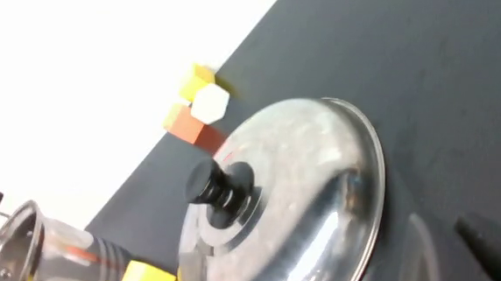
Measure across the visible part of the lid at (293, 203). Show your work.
Physical size ≈ 14.0 cm
Endpoints: (190, 202), (383, 204)
Size in pixels = √((383 − 190)² + (204 − 202)²) = 193 px
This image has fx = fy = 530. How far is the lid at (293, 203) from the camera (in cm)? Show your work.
Depth = focal length × physical size / size in pixels = 530 × 14.0 / 193 = 38.4 cm
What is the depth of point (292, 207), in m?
0.363
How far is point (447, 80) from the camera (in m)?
0.362
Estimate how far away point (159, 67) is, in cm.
70.0
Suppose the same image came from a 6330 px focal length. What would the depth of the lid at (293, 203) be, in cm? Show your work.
Depth = focal length × physical size / size in pixels = 6330 × 14.0 / 193 = 459.2 cm
